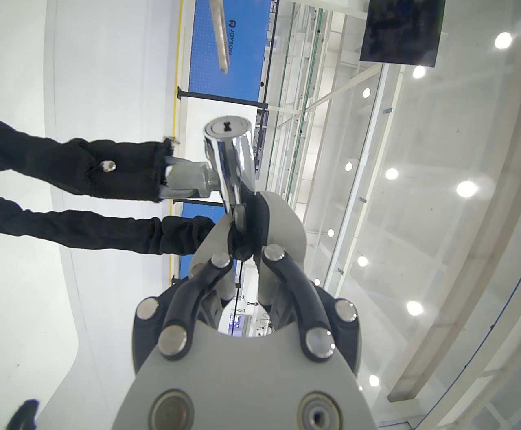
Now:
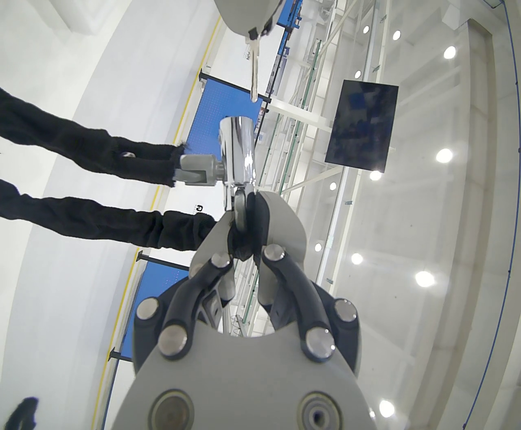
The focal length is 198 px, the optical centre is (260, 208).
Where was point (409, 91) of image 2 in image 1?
out of view
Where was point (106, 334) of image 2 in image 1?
[165, 265]
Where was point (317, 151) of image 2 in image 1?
[346, 49]
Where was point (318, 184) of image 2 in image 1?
[349, 93]
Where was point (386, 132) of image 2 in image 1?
[436, 11]
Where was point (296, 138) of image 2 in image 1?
[319, 36]
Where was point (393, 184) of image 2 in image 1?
[440, 82]
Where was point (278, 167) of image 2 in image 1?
[299, 79]
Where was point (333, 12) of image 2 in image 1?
out of view
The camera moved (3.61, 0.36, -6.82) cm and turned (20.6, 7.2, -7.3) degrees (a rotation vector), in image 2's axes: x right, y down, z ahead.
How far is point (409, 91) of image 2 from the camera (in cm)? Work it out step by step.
Match in image 1: out of view, so can't triangulate
Depth by eye ≈ 369.8 cm
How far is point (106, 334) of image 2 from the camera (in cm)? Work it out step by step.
Match in image 1: (165, 265)
Lens distortion: too large to triangulate
Depth by eye ≈ 222.2 cm
